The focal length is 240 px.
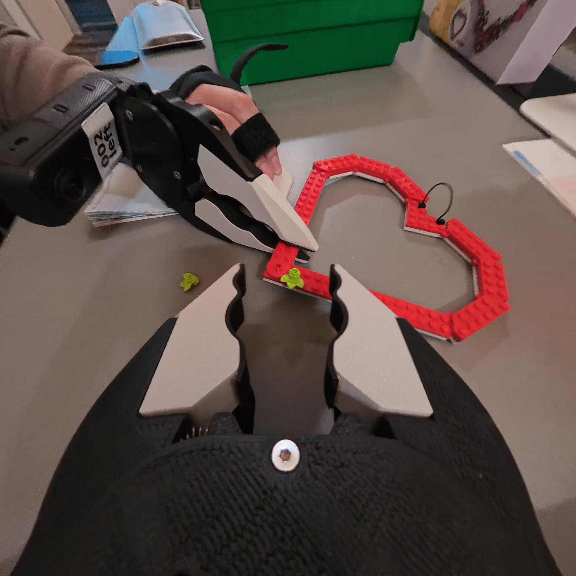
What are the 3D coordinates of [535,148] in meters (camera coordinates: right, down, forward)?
(0.272, -0.153, 0.266)

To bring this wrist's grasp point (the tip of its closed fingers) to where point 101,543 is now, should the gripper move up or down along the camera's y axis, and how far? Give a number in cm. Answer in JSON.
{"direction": "down", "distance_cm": 5.5}

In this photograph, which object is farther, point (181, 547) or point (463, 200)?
point (463, 200)

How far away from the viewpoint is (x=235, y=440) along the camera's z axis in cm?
5.2

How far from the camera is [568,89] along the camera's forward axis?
0.330 m

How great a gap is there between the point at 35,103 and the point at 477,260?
425mm

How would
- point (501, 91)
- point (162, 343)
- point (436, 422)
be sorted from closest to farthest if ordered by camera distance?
point (436, 422) → point (162, 343) → point (501, 91)

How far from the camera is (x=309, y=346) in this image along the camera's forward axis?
165 mm

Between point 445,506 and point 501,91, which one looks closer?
point 445,506

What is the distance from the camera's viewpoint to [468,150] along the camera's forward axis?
268 mm

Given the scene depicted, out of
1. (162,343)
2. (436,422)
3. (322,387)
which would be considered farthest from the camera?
(322,387)

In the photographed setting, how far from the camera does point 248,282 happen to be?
0.626 feet

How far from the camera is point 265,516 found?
4.2cm

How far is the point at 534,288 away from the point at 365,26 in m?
0.389

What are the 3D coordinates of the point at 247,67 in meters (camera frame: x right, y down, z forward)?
(-0.057, -0.305, 0.335)

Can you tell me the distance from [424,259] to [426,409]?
0.544 feet

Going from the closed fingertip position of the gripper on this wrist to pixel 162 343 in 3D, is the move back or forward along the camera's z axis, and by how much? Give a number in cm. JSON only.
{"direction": "back", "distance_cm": 7.1}

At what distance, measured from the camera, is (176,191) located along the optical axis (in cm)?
18.9

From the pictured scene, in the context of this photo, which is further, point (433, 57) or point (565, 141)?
point (433, 57)

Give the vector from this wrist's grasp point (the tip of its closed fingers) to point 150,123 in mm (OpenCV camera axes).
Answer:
(-87, -91, 1)

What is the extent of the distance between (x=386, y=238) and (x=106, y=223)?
0.253 m

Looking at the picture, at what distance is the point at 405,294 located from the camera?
0.183 meters

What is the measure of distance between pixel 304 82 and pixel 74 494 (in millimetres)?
471

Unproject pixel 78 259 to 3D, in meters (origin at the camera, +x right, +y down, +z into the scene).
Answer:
(-0.177, -0.024, 0.204)

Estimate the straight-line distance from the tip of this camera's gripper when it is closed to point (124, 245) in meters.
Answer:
0.156

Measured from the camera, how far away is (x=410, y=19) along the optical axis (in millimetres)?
333

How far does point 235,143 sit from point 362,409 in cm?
17.1
